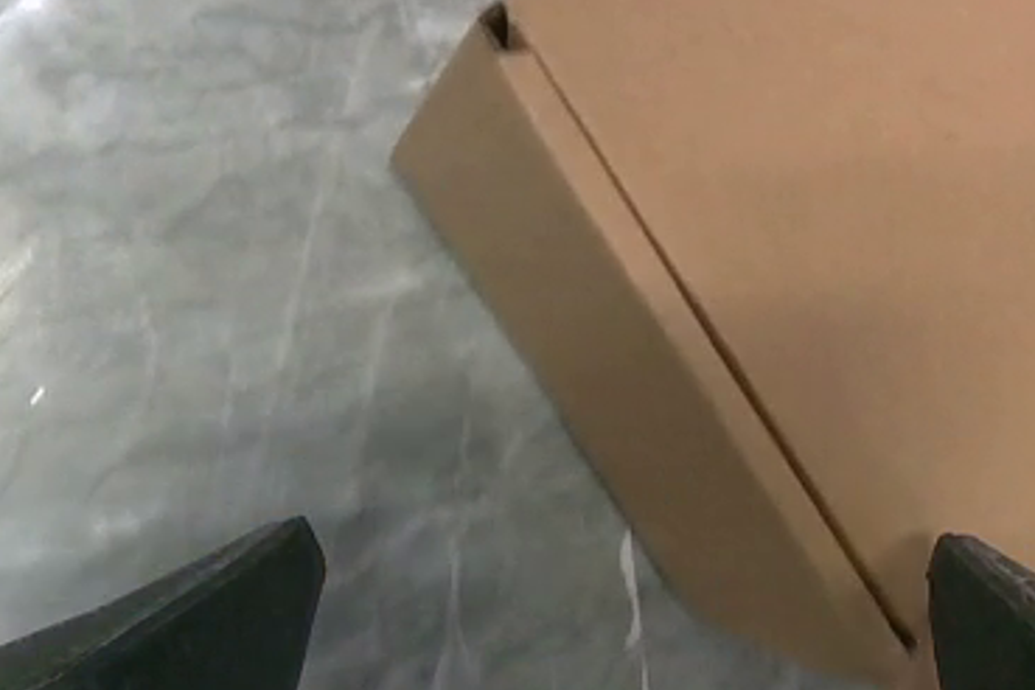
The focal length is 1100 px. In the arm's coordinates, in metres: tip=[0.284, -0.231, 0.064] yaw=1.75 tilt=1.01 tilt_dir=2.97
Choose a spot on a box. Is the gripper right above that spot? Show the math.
Box: at (837, 183)
Going straight down, the gripper lands at: (488, 530)
Error right in the image ≈ 0.027 m
Error up in the image ≈ 0.051 m
Image right, in the arm's axes = (cos(yaw), sin(yaw)) = (cos(1.75), sin(1.75)) = (-0.178, 0.984)
Image up, in the arm's axes = (-sin(yaw), cos(yaw)) = (-0.984, -0.178)
Move = error right × image right + error up × image up = 0.027 × (-0.178, 0.984) + 0.051 × (-0.984, -0.178) = (-0.055, 0.017) m
Goal = tip + move = (0.284, -0.231) + (-0.055, 0.017) = (0.229, -0.214) m
Distance to move = √((-0.055)² + 0.017²) = 0.058 m
Lined up (within 0.02 m)? 0.058 ≥ 0.02, so no
